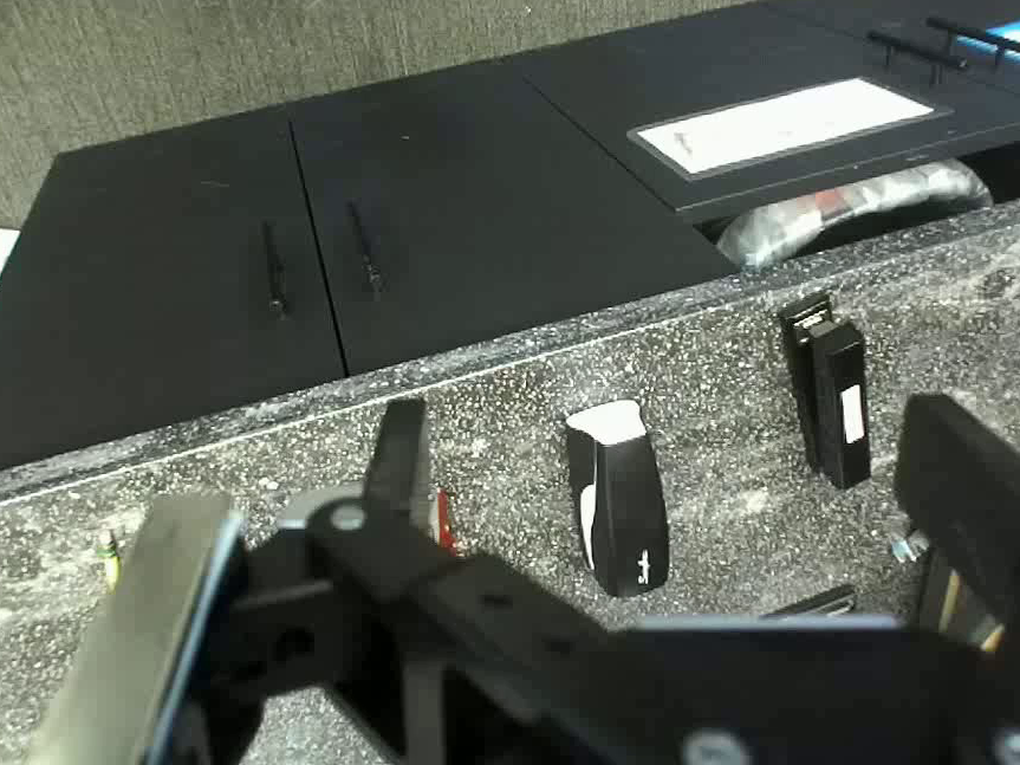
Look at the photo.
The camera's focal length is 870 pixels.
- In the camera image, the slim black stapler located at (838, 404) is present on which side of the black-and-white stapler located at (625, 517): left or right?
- Right
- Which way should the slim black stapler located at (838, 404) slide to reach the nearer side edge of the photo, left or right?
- Right
